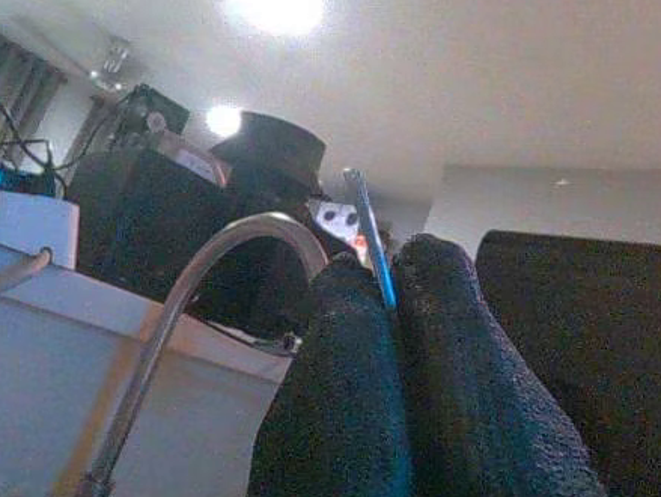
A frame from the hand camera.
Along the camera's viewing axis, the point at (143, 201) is 61.5 cm out.
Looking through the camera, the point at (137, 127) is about 70.4 cm away.
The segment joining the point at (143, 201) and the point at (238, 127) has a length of 21.2 cm.
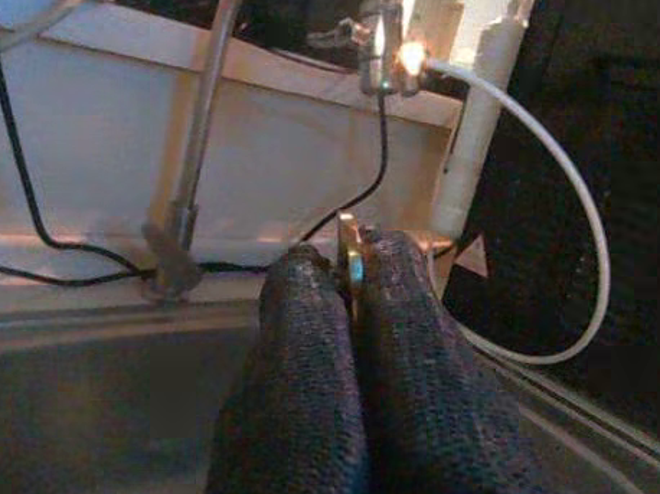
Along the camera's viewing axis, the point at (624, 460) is 47.0 cm out.
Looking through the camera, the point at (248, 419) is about 6.1 cm away.
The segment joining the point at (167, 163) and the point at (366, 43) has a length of 25.0 cm.
